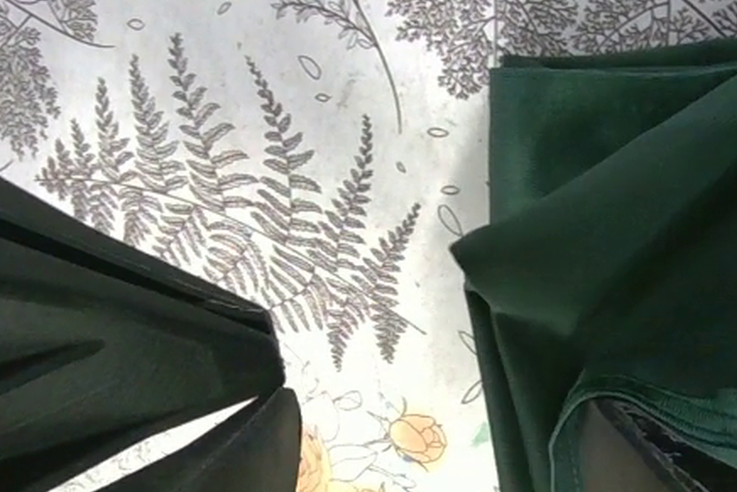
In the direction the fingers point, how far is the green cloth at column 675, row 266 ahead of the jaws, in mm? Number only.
23
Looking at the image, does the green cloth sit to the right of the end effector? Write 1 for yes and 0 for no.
1
